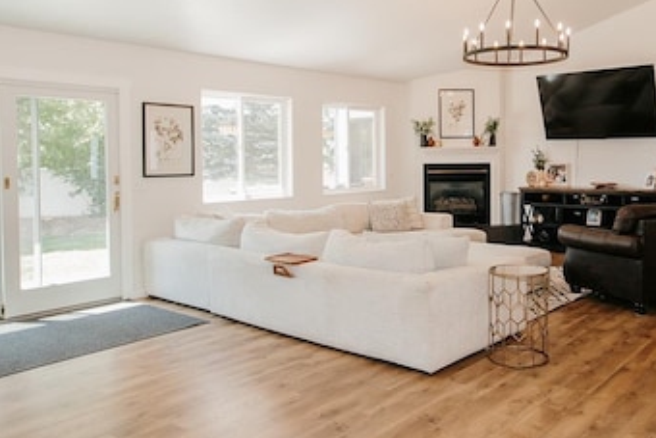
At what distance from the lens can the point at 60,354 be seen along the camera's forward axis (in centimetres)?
449

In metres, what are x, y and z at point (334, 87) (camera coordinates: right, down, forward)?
(0.11, -1.68, 7.74)

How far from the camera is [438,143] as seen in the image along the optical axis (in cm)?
839

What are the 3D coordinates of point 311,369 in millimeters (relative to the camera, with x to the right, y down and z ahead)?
(-79, 927, 3900)

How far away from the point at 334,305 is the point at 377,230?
2.78m

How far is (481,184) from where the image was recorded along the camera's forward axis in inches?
326

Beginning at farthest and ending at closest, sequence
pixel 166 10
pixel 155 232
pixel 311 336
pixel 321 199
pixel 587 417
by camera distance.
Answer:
pixel 321 199 > pixel 155 232 > pixel 166 10 > pixel 311 336 > pixel 587 417

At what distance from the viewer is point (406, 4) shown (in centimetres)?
579

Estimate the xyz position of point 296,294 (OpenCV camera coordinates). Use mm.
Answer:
(-201, 525, 4438)

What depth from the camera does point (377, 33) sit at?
255 inches

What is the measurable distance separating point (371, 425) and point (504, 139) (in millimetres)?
6053

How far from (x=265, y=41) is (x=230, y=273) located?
252 cm

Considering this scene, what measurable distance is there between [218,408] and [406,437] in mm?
1058

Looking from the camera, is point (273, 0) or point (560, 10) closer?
point (273, 0)

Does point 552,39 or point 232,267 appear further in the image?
point 552,39

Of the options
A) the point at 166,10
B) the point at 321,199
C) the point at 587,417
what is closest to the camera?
the point at 587,417

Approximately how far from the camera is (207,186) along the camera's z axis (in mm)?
6708

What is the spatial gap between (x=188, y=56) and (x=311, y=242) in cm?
280

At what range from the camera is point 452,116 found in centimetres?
839

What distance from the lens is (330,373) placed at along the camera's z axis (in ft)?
12.5

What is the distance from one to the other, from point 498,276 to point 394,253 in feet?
2.33

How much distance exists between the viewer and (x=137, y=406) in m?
3.52
